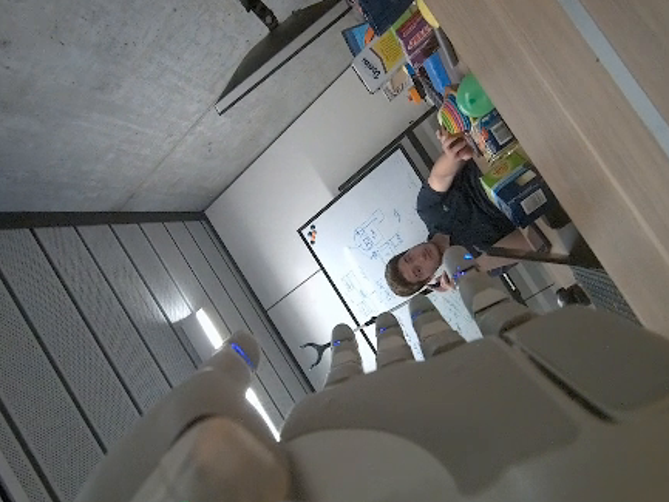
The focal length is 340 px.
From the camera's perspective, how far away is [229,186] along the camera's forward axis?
8.537 ft

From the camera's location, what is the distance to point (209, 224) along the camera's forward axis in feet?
8.716

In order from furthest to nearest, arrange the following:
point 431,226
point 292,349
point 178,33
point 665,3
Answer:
point 292,349, point 431,226, point 178,33, point 665,3

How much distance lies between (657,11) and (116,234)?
84.32 inches

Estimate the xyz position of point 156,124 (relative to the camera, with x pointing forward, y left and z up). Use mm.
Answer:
(1575, 817, 529)

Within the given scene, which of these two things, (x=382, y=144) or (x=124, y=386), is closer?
(x=124, y=386)

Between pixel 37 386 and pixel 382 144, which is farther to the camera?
pixel 382 144

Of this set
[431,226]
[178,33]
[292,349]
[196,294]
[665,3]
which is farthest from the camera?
[292,349]

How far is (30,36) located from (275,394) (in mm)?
1909

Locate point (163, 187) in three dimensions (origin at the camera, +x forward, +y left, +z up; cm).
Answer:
(203.2, 102.8, 34.3)

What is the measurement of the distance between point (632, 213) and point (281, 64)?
71.5cm

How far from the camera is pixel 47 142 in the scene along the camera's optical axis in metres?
1.262

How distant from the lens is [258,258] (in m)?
2.593

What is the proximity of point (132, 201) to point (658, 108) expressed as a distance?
2.199 metres

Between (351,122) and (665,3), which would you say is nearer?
(665,3)

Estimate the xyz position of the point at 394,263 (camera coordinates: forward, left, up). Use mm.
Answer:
(1613, -278, -57)

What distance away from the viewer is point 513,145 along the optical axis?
697 millimetres

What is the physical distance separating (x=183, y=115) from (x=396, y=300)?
146.1cm

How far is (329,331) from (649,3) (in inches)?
93.87

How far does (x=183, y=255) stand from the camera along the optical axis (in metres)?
2.199

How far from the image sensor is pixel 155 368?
157.3cm

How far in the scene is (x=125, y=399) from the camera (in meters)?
1.373

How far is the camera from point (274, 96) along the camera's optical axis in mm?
2032
